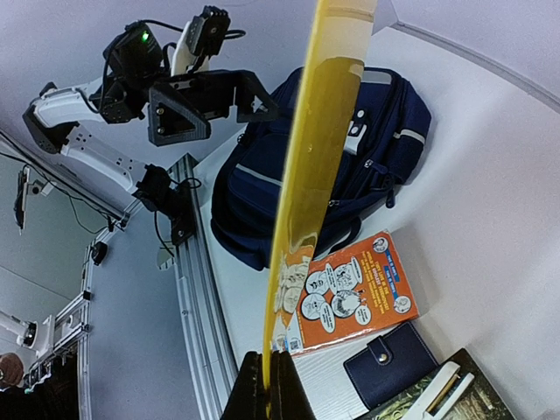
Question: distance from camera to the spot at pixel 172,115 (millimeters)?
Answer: 281 millimeters.

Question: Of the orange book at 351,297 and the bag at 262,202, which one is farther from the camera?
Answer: The bag.

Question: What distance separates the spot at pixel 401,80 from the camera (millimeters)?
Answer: 486 millimeters.

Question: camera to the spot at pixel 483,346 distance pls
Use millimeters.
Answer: 279 millimeters.

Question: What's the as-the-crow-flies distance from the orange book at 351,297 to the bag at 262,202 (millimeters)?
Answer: 226 millimeters.

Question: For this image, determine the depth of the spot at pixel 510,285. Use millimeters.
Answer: 293 millimeters.

